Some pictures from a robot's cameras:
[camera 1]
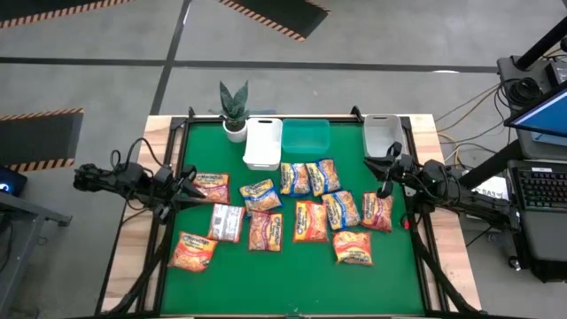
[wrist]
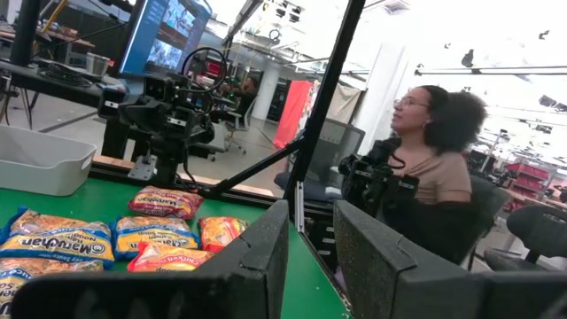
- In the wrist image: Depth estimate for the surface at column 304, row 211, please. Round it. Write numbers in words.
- three feet
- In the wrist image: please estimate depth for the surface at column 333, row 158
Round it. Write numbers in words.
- eight feet
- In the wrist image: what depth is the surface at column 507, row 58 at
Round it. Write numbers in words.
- twelve feet
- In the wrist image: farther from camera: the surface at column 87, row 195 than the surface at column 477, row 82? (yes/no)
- no
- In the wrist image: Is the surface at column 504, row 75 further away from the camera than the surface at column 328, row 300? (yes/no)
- yes
